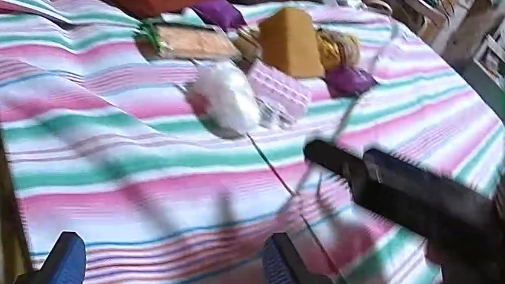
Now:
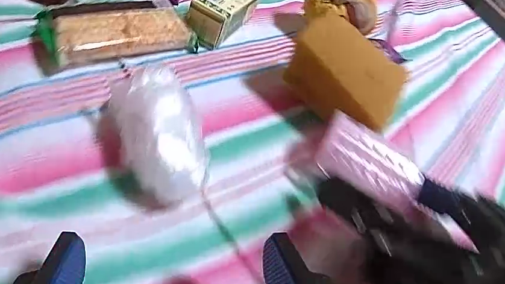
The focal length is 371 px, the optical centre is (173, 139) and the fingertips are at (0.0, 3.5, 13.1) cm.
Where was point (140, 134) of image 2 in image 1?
[221, 94]
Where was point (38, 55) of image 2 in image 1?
[140, 49]
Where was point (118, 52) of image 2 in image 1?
[192, 55]
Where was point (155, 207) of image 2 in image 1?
[227, 136]
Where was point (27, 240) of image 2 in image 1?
[153, 138]
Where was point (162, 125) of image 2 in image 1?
[235, 88]
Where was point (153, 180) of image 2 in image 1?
[229, 122]
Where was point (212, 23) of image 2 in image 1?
[251, 47]
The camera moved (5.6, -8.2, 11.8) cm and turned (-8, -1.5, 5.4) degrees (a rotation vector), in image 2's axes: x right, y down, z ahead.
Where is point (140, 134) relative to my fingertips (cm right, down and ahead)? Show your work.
In image 1: (221, 94)
Lens distortion: small
With the camera's turn undone = (221, 94) rotated by (8, 1.5, -5.4) degrees = (225, 35)
Parallax in y = 35 - 134 = -99 px
Pixels from centre = 35 - 139 = -104 px
Depth = (focal length * move down - pixels from centre * move ahead) / parallax = (371 * (-8.2) - (-104) * 11.8) / (-99) = (-3042.2 - (-1227.2)) / (-99) = -1815 / (-99) = 18.3 cm
Right of the camera = (x - centre x) * depth / focal length = (140 - 173) * 18.3 / 371 = -1.6 cm
Down from the camera = (y - centre y) * depth / focal length = (134 - 139) * 18.3 / 371 = -0.2 cm
From the fingertips = (right, down, depth) - fingertips = (-1.6, -0.2, 18.3) - (0.0, 3.5, 13.1) = (-1.6, -3.7, 5.2) cm
Is that point where the fingertips would close? no
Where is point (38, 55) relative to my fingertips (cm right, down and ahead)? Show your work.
In image 1: (140, 49)
Lens distortion: too large to triangulate
Estimated depth: about 23.0 cm
Right of the camera: about -8.9 cm
Down from the camera: about -5.6 cm
From the fingertips = (right, down, depth) - fingertips = (-8.9, -5.6, 23.0) - (0.0, 3.5, 13.1) = (-8.9, -9.1, 9.9) cm
Is that point where the fingertips would close? no
